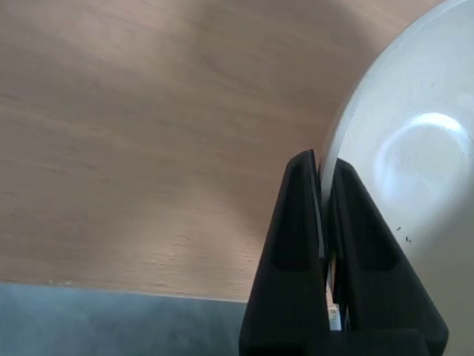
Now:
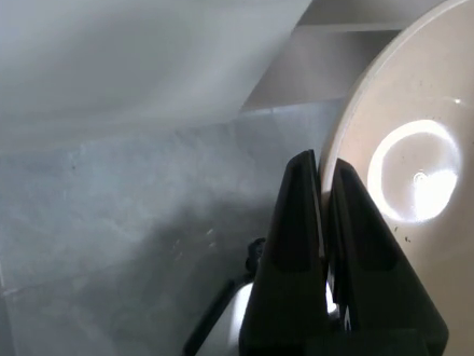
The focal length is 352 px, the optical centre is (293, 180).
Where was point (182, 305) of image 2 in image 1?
out of view
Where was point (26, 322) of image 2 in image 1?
out of view
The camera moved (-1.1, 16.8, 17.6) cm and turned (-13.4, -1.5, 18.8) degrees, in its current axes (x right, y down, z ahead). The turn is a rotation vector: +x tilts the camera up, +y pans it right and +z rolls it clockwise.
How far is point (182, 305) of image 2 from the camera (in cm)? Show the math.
In image 1: out of view, so can't triangulate
Depth ≈ 70.3 cm
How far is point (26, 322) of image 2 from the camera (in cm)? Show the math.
In image 1: out of view, so can't triangulate
Depth ≈ 60.0 cm
